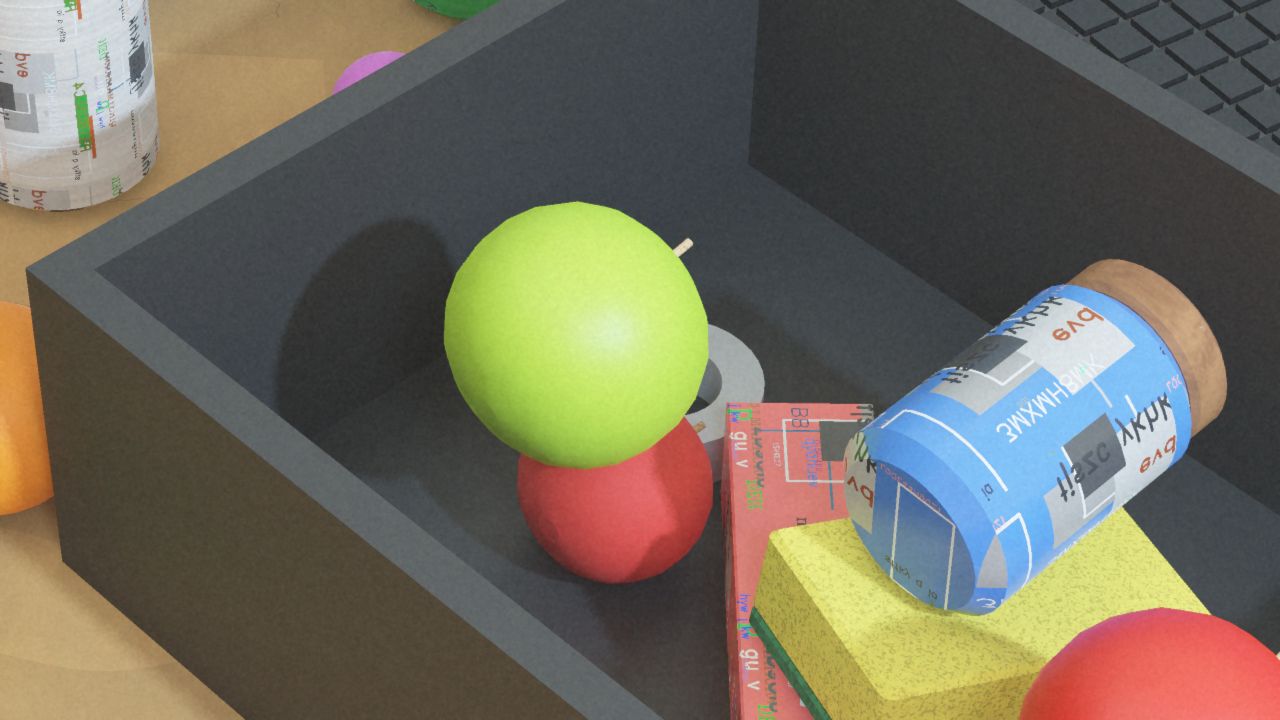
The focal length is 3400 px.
Between the spot at x=592, y=648 and the jar at pixel x=1033, y=436, the distance is 0.177 metres.
The depth of the jar at pixel x=1033, y=436 is 0.897 metres.
The camera is separated from the spot at x=245, y=341 by 1.020 metres.
Measured from the camera, the spot at x=657, y=317 is 0.939 metres away.
The camera's distance to the spot at x=225, y=357 comes out to 1.017 metres.
The spot at x=61, y=37 has a depth from the camera of 1.094 metres.
